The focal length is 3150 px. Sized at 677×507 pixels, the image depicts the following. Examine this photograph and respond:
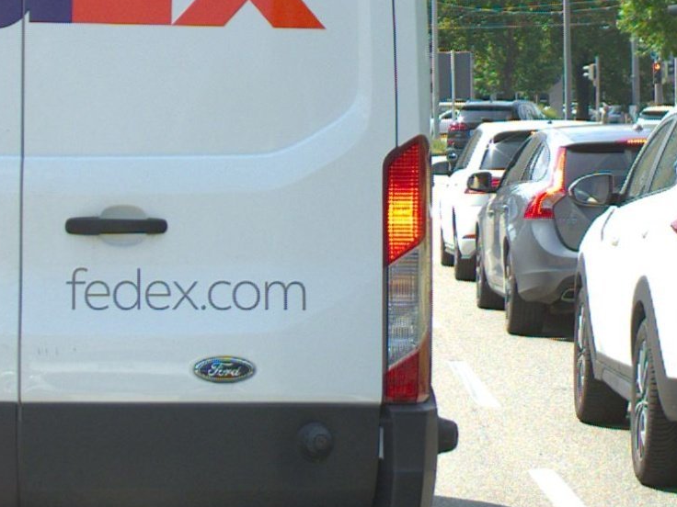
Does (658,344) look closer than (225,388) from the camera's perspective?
No

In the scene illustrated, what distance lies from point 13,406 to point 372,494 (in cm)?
85

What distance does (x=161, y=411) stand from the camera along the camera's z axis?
286 inches

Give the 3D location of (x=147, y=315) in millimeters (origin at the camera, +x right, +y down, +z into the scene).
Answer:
(-438, 142, 7250)

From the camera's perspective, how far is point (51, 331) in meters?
7.23

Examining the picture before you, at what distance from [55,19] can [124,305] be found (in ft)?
2.22

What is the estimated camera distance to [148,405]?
723 centimetres

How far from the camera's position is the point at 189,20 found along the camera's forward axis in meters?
7.29

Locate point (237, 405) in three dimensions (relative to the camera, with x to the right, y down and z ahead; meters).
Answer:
(-0.23, 0.35, 7.25)

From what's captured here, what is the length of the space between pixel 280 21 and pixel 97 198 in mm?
590

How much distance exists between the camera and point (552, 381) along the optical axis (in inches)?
715

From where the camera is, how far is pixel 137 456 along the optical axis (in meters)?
7.24

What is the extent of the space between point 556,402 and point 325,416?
32.0 ft

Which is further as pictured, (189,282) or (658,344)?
(658,344)

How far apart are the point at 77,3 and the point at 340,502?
130 cm

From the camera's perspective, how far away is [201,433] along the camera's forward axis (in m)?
7.23

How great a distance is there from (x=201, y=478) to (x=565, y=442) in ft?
25.9

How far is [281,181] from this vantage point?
7.32 meters

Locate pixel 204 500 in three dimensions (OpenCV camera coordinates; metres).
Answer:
(-0.31, 0.56, 7.22)

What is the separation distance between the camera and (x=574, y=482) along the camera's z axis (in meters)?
13.4
